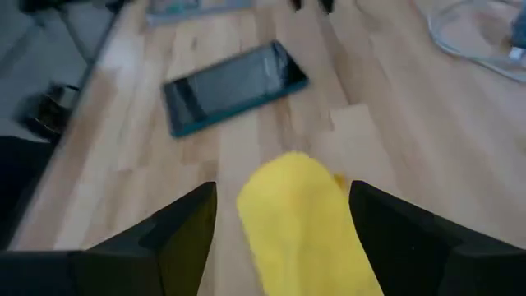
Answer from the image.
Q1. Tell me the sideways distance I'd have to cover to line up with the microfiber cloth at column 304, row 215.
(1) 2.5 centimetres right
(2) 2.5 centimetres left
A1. 1

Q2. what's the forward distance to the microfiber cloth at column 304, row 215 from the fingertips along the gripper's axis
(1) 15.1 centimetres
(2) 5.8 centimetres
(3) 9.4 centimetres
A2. 3

